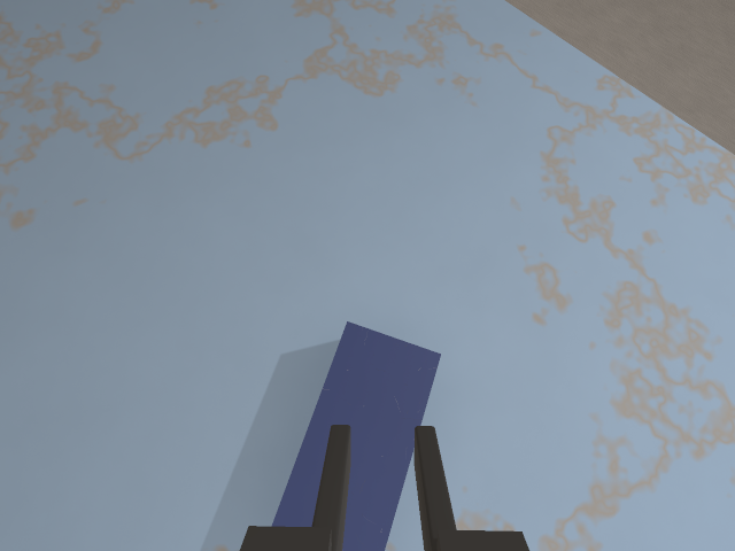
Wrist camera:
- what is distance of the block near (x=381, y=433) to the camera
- Relative to the camera, the block near (x=381, y=433) sits at a depth of 9.2 inches.
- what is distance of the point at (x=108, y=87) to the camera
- The range from the camera to the point at (x=108, y=87) is 13.7 inches.
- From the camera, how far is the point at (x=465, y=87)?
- The point at (x=465, y=87) has a depth from the camera of 14.4 inches.
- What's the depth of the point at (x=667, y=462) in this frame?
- The depth at the point at (x=667, y=462) is 11.0 inches.
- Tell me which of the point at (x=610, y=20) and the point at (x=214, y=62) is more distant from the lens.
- In terms of distance to the camera, between the point at (x=610, y=20) and the point at (x=214, y=62) the larger belongs to the point at (x=610, y=20).
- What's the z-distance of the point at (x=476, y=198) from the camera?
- The z-distance from the camera to the point at (x=476, y=198) is 13.1 inches.
